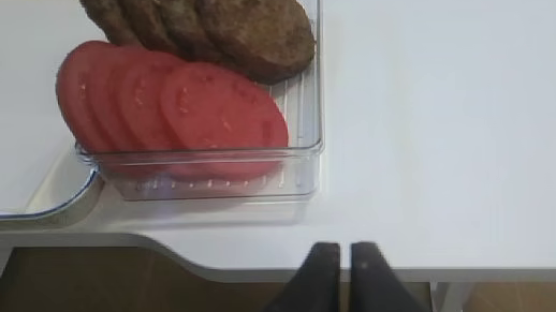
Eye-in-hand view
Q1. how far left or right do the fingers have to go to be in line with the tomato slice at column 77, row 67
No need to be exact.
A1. Left by 15 centimeters

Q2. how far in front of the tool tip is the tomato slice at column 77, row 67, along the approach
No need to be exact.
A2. 19 centimeters

